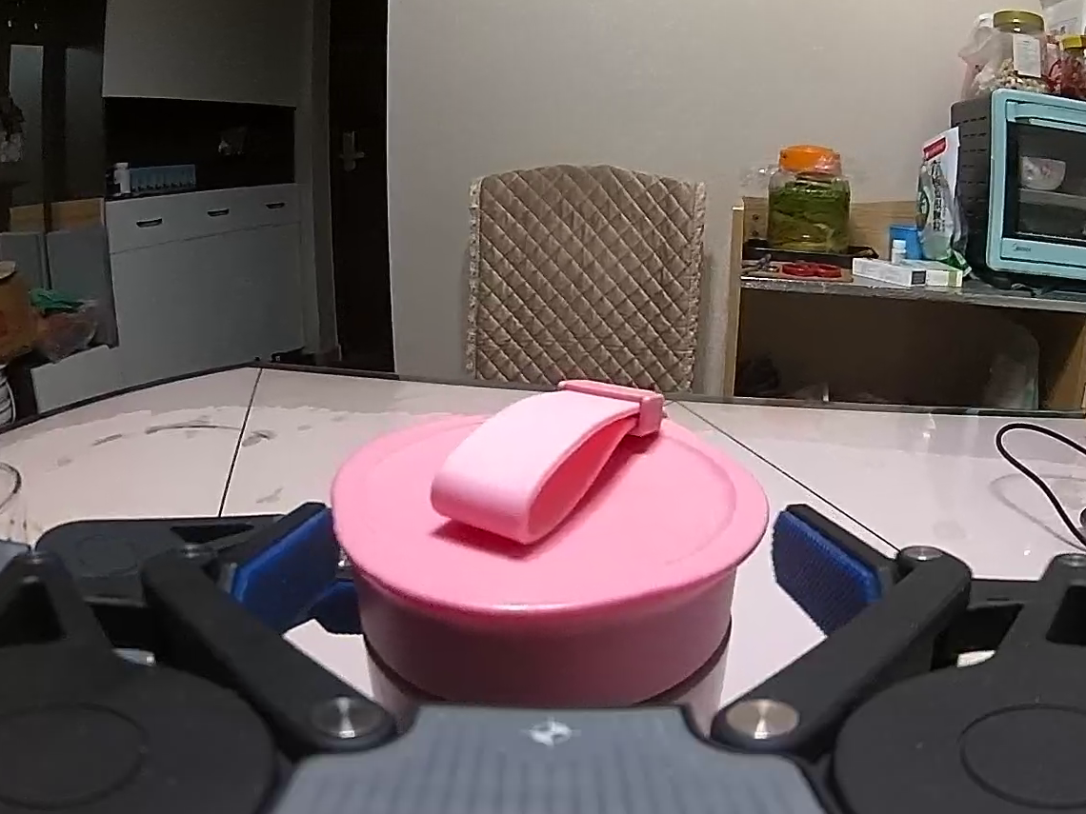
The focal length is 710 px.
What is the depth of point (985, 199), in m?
0.921
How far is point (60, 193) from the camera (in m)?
1.851
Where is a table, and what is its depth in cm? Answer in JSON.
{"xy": [885, 456], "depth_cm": 47.9}
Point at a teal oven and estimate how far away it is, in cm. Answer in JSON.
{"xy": [1085, 189], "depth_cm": 85.9}
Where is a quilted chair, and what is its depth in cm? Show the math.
Pixel: (585, 275)
Endpoints: (468, 270), (700, 282)
Size in pixels = √((700 − 468)² + (282 − 270)²) = 232 px
Physical size ≈ 39.7 cm
Distance from the camera = focal length × physical size / size in pixels = 710 × 39.7 / 232 = 121.5 cm
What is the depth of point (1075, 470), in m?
0.412
